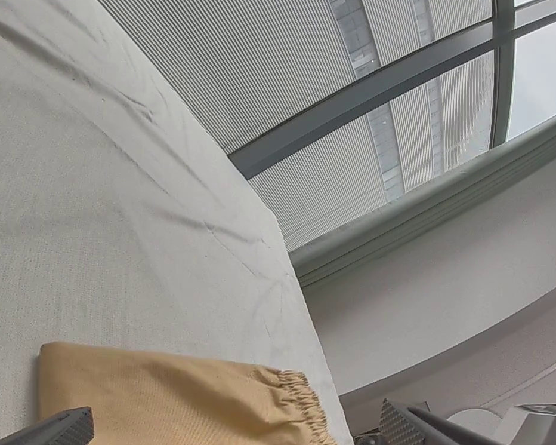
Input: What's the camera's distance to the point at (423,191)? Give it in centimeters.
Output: 182.4
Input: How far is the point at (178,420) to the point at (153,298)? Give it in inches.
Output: 7.4
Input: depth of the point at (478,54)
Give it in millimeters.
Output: 1313
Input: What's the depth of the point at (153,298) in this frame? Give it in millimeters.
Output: 350
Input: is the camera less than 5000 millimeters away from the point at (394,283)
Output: Yes.
